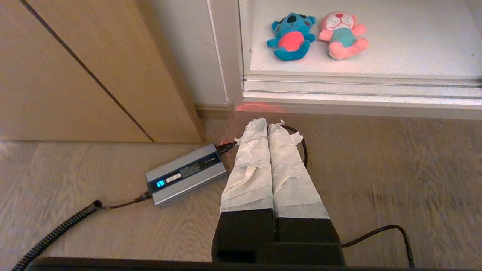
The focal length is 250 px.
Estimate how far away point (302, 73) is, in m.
0.81
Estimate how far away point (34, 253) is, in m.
0.68
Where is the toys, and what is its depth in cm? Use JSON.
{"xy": [291, 36], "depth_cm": 77.7}
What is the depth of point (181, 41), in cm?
56.5
